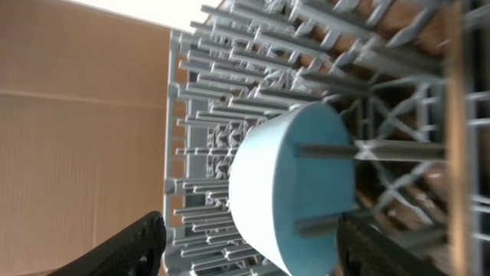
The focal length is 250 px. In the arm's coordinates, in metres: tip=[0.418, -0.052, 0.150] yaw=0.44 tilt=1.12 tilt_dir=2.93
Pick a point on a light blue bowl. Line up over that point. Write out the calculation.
Light blue bowl: pixel (288, 188)
Going straight down, the gripper lands at: (425, 202)
Gap right in the picture ≈ -0.029 m
Gap up in the picture ≈ 0.010 m
Picture right, in the arm's axes = (cos(yaw), sin(yaw)) = (cos(0.44), sin(0.44)) = (0.905, 0.426)
Picture up, in the arm's axes = (-sin(yaw), cos(yaw)) = (-0.426, 0.905)
Move = gap right * picture right + gap up * picture up = -0.029 * (0.905, 0.426) + 0.010 * (-0.426, 0.905) = (-0.031, -0.003) m
Goal = tip + move = (0.418, -0.052) + (-0.031, -0.003) = (0.387, -0.055) m
Length of the move = sqrt((-0.031)^2 + (-0.003)^2) = 0.031 m
Lined up to begin with (within 0.02 m)? 0.031 >= 0.02, so no
